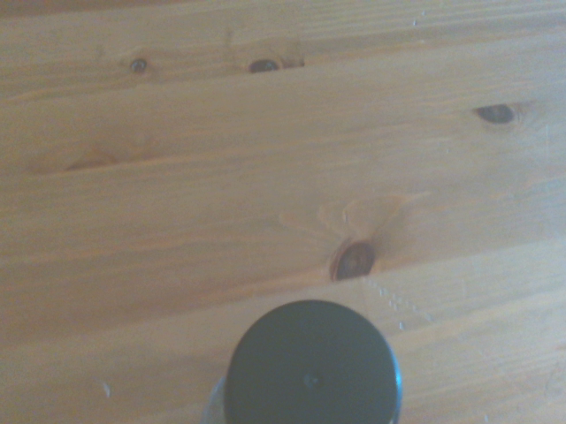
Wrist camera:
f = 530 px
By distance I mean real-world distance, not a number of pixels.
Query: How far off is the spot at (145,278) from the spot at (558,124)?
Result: about 28.9 cm
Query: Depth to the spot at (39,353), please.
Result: about 29.2 cm
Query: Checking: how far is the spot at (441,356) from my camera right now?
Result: about 31.7 cm
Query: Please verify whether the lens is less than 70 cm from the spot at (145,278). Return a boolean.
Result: true
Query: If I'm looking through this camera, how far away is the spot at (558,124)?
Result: about 36.6 cm
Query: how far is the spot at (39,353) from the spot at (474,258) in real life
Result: about 25.9 cm
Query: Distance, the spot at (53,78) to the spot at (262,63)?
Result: about 13.0 cm
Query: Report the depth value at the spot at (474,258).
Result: about 33.5 cm
